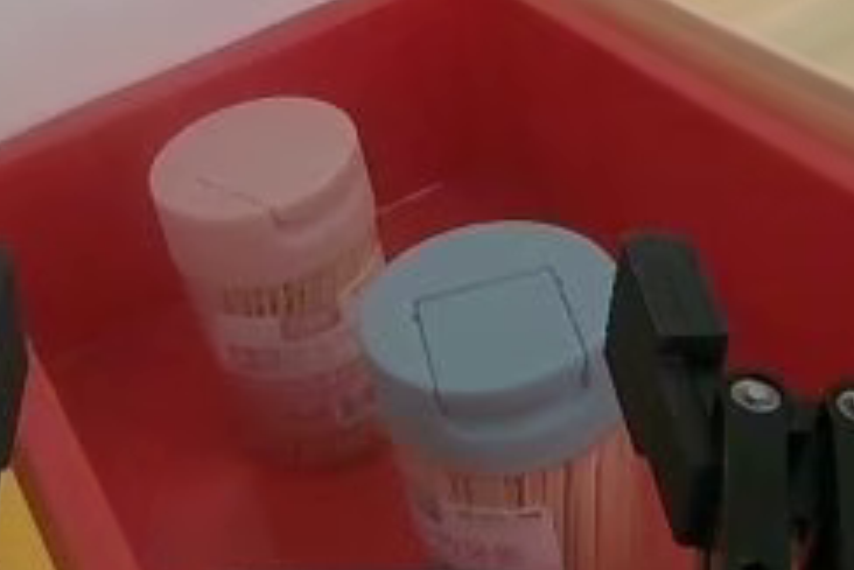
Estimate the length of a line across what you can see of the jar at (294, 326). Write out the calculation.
Actual size ≈ 8.8 cm
Opposite edges: (239, 107), (325, 450)
Size in pixels = √((325 - 239)² + (450 - 107)²) = 354 px
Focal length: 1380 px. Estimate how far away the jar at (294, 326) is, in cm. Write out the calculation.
Distance = focal length × actual size / size in pixels = 1380 × 8.8 / 354 = 34.3 cm
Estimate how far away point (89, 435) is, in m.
0.378
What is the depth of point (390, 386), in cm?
25.2
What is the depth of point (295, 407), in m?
0.337
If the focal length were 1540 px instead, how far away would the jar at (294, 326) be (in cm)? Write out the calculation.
Distance = focal length × actual size / size in pixels = 1540 × 8.8 / 354 = 38.3 cm
